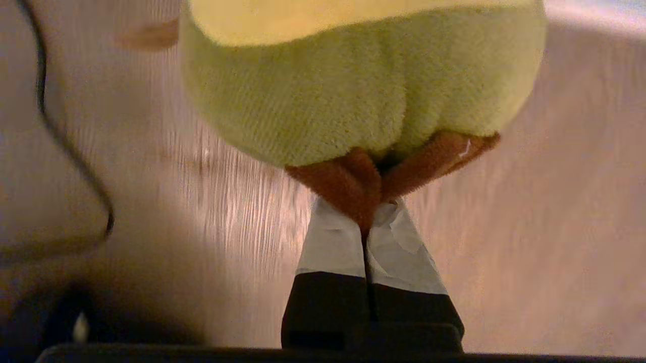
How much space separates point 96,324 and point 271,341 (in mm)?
326

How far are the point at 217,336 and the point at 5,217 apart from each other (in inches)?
15.83

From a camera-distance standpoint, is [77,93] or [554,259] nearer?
[77,93]

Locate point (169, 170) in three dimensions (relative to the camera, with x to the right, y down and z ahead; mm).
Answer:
(-236, -21, 488)

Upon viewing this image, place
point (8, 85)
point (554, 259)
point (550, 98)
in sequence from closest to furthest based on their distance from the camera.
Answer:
point (8, 85) < point (550, 98) < point (554, 259)

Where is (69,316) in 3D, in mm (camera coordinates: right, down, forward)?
(-429, 223, 536)

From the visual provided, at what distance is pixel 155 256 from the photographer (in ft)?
1.80

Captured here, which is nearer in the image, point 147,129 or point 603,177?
point 147,129

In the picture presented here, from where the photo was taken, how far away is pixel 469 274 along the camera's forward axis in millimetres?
677

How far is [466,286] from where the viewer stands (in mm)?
690

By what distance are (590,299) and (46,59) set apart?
114.1 cm

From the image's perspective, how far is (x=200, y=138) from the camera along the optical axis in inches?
18.67

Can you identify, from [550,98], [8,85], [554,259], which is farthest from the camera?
[554,259]

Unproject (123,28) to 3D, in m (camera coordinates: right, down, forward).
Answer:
(-0.253, -0.195, 0.400)

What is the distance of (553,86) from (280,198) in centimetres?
48.0

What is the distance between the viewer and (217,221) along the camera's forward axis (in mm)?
538

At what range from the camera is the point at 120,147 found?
1.520 ft

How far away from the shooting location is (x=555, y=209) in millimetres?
636

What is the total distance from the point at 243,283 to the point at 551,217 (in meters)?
0.62

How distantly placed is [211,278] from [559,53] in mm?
685

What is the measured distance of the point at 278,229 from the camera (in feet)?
1.84

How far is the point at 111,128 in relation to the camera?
1.475 ft
